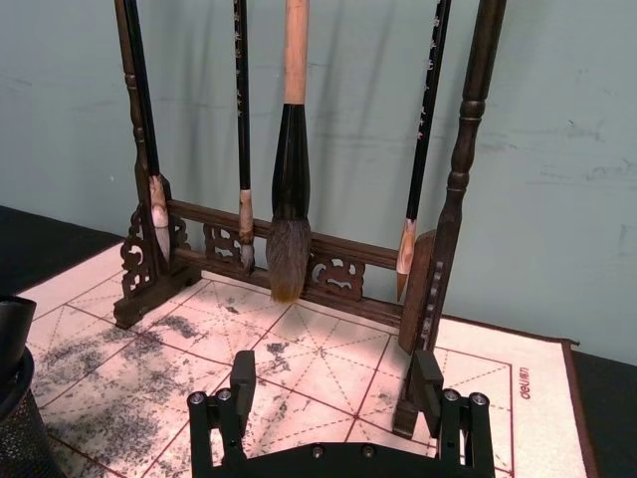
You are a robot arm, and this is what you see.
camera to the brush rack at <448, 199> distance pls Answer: roughly 23.9cm
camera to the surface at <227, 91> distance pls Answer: roughly 41.0cm
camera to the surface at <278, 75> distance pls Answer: roughly 38.1cm
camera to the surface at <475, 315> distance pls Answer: roughly 38.5cm
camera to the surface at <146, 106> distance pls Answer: roughly 31.0cm
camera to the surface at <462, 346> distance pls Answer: roughly 34.1cm
